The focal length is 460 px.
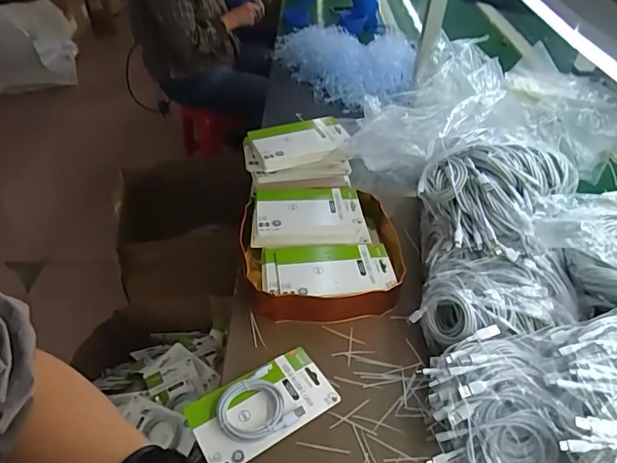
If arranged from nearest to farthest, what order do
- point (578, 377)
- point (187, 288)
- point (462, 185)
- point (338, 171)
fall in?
point (578, 377), point (462, 185), point (338, 171), point (187, 288)

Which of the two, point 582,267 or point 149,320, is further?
point 149,320

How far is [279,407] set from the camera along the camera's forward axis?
1.959ft

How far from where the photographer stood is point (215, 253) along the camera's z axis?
131.8 cm

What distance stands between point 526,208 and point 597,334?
0.636 feet

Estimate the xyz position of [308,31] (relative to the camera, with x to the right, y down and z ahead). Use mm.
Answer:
(-1, -640, 1454)

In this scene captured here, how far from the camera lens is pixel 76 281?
1907 millimetres

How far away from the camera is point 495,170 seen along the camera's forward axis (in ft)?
2.315

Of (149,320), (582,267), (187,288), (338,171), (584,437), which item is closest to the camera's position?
(584,437)

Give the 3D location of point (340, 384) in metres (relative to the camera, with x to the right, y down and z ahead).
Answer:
(0.045, 0.210, 0.633)

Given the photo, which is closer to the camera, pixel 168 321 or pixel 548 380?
pixel 548 380

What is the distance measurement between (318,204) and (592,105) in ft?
2.621

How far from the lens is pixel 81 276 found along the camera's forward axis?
1.901 m

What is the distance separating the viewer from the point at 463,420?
538 millimetres

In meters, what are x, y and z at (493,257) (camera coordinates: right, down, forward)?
(0.277, 0.040, 0.684)

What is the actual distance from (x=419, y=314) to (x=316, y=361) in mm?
163

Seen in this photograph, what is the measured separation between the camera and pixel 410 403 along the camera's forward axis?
61.9 cm

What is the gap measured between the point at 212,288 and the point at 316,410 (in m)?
0.794

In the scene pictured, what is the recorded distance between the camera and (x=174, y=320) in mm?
1165

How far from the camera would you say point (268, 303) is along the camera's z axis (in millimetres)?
734

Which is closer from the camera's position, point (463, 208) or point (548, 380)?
point (548, 380)

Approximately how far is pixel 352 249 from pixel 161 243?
745 mm

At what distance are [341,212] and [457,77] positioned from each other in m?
0.581
